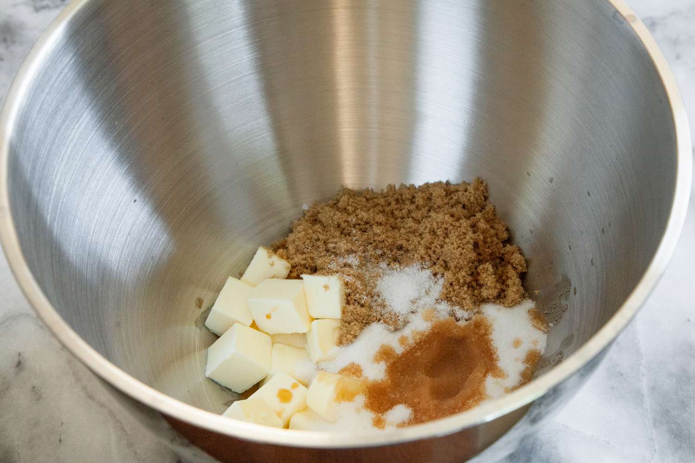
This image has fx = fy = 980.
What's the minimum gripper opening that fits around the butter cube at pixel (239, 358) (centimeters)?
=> 2.4
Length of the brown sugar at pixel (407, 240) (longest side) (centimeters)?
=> 8.8
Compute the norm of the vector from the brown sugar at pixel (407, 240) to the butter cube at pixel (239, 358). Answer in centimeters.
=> 7.5
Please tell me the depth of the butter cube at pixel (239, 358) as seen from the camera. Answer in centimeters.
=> 32.5
